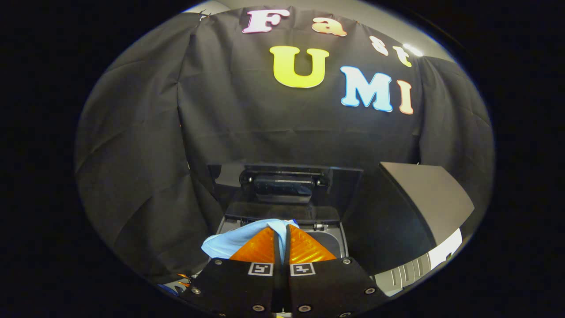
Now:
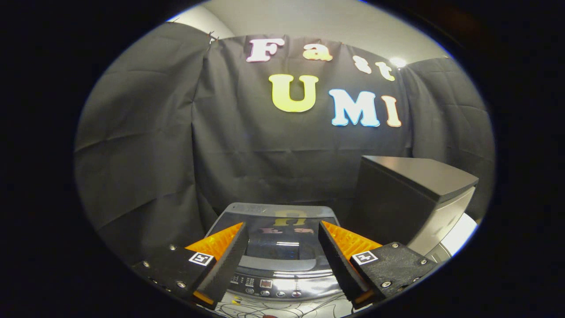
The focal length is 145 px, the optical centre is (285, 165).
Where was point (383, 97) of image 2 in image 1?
[398, 81]
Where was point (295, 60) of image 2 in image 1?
[302, 32]
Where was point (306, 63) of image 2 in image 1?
[315, 36]
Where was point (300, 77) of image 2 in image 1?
[308, 50]
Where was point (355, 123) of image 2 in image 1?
[366, 105]
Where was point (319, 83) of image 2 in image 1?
[329, 58]
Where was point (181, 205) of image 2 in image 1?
[179, 198]
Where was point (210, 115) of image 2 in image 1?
[199, 94]
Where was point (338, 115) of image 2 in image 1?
[349, 94]
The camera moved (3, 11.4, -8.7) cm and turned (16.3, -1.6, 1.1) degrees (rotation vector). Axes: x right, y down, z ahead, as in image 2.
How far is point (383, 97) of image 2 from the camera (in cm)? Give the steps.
In image 1: (398, 81)
Lens distortion: too large to triangulate
Depth by eye ≈ 82.3 cm
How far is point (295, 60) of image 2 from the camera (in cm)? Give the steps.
In image 1: (302, 32)
Lens distortion: too large to triangulate
Depth by eye ≈ 76.9 cm
